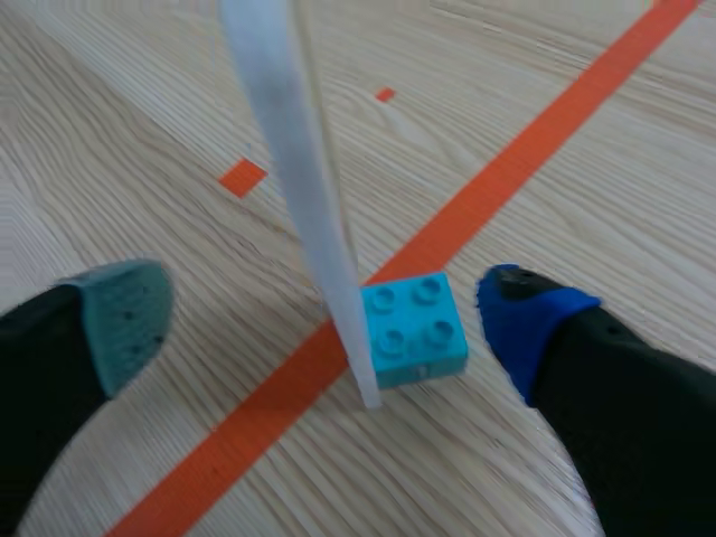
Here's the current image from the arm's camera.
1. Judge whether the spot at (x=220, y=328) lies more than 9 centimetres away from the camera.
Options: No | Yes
Yes
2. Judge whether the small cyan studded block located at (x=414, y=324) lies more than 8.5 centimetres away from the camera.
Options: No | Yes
Yes
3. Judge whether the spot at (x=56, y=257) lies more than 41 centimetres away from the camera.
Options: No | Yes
No
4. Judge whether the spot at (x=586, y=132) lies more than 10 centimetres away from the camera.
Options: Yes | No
Yes
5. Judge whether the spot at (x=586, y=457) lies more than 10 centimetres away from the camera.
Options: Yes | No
No
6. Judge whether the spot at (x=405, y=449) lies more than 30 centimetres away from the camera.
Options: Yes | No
No
